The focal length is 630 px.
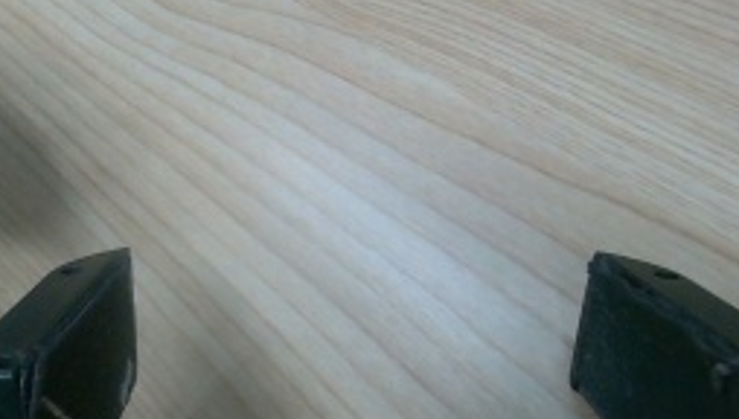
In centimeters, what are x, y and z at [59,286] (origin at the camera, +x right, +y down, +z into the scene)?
(-3.6, 0.9, 6.8)

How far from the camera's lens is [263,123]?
14.4cm

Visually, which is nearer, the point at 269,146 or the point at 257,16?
the point at 269,146

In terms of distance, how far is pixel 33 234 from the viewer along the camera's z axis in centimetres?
13.2

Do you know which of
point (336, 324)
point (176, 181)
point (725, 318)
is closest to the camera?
point (725, 318)

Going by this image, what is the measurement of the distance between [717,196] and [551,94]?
0.037 m

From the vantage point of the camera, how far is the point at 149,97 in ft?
0.503

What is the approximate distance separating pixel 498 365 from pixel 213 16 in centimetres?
11.7

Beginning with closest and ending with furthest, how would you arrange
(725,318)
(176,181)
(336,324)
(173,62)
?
(725,318) → (336,324) → (176,181) → (173,62)

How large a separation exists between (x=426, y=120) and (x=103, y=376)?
91 mm

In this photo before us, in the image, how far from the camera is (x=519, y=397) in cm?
10.3

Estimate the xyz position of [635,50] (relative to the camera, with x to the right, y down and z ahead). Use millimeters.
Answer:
(55, -33, 144)

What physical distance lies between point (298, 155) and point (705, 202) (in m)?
0.078

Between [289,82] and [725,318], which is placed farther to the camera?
[289,82]

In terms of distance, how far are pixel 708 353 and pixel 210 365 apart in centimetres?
7.7

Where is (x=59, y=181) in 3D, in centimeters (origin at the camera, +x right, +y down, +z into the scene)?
(-7.2, -0.7, 14.1)

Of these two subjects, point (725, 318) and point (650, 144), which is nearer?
point (725, 318)

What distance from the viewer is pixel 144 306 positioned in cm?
11.9

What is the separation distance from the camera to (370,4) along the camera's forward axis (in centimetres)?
16.3

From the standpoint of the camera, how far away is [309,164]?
135 millimetres

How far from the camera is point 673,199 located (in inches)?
4.81

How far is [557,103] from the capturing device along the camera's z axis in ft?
0.453
